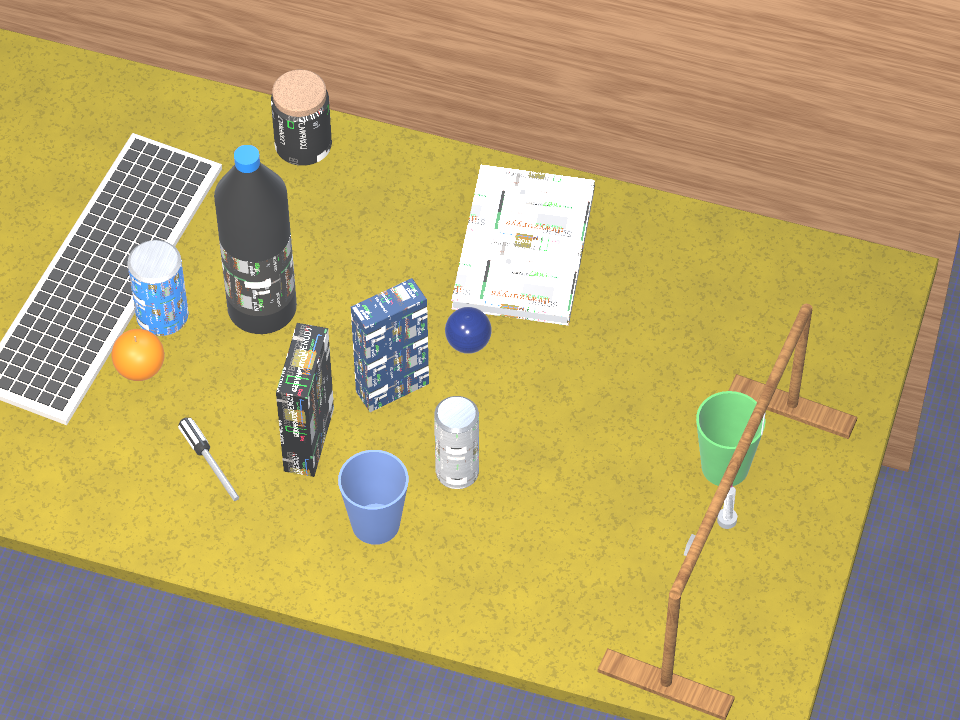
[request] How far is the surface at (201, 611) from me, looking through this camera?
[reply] From where the picture was taken, the surface at (201, 611) is about 4.58 m away.
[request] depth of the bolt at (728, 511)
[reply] In camera coordinates, the bolt at (728, 511) has a depth of 3.61 m.
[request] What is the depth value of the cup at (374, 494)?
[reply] The cup at (374, 494) appears at a camera distance of 3.76 m.
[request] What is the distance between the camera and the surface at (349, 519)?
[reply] The distance from the camera to the surface at (349, 519) is 3.73 m.
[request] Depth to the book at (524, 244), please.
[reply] Looking through the camera, the book at (524, 244) is about 3.97 m away.
